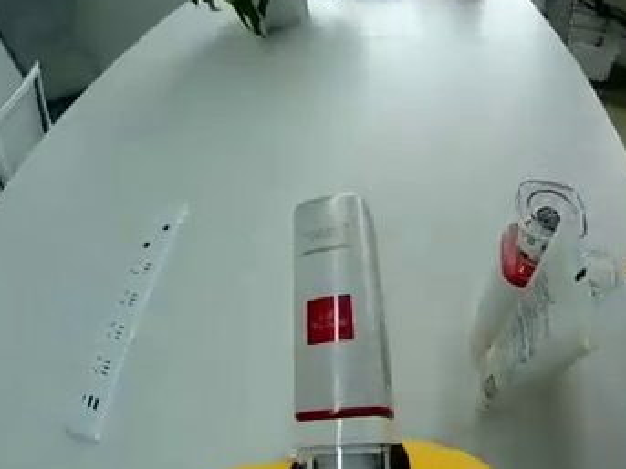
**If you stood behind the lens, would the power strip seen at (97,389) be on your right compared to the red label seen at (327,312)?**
No.

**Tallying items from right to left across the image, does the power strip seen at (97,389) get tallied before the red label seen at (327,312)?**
No.

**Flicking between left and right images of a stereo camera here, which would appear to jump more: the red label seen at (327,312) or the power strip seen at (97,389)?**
The red label.

